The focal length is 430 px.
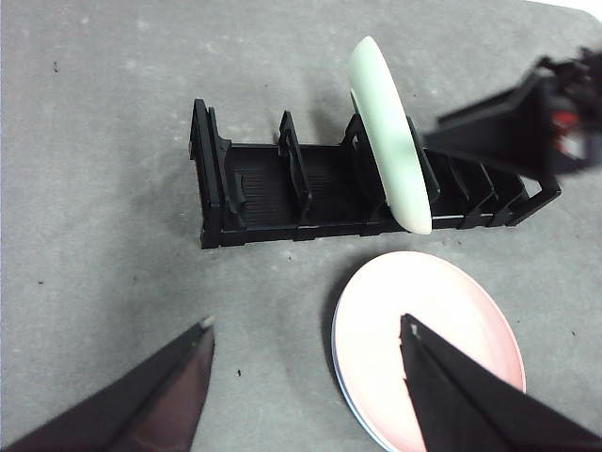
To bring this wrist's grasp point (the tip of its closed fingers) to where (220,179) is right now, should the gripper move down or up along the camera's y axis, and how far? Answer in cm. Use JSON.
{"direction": "up", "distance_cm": 7.0}

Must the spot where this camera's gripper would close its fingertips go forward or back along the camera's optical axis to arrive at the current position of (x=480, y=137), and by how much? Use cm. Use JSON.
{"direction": "forward", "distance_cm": 18.2}

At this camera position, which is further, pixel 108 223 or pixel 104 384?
pixel 108 223

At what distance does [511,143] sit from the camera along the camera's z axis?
299 millimetres

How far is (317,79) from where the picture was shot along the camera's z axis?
22.85 inches

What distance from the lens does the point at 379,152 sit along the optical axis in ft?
1.164

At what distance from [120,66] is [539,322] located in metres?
0.561

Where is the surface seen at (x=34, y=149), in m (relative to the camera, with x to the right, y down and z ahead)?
(-0.262, -0.074, 0.411)

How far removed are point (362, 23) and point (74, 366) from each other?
2.001 feet

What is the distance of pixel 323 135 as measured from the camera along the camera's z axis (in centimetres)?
53.3

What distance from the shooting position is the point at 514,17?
82.9 centimetres

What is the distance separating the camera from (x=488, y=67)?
71.6 cm

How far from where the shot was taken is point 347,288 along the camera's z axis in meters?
0.403

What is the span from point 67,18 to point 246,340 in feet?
1.416

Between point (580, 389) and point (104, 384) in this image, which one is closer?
point (104, 384)

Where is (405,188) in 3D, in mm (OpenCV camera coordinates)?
(80, -31, 350)

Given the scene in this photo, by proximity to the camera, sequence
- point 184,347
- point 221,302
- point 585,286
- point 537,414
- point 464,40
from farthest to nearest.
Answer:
point 464,40, point 585,286, point 221,302, point 184,347, point 537,414

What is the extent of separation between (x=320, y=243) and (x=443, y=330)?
155mm

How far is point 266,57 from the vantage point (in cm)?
57.1

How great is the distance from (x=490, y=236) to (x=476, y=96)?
0.255m

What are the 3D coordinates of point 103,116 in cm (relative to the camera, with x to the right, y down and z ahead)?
(-21.5, -11.6, 45.2)

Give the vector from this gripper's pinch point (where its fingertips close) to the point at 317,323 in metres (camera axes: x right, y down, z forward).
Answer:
(0.008, 0.064, 0.288)

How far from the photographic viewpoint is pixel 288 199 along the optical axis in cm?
46.2

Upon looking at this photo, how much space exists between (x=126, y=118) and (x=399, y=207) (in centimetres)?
30.4

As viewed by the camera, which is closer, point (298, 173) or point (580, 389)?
point (298, 173)

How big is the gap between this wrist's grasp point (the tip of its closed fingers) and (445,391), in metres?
0.044

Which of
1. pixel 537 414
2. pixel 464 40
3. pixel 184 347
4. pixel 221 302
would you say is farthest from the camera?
pixel 464 40
